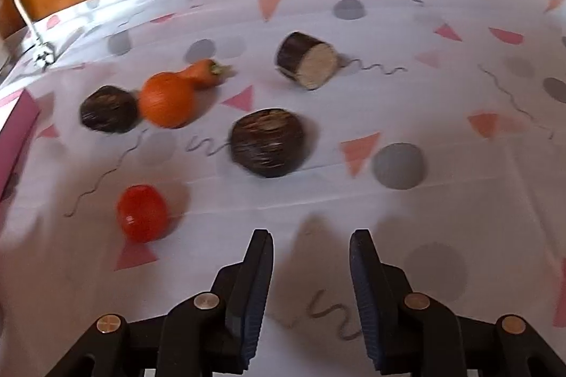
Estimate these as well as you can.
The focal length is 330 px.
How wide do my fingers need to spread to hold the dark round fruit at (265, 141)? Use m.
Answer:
Something like 0.04 m.
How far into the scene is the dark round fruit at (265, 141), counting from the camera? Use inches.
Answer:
Roughly 7 in from the viewpoint.
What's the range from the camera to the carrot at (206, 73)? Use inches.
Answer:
Close to 9 in.
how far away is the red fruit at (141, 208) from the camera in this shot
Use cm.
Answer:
Maybe 15 cm.
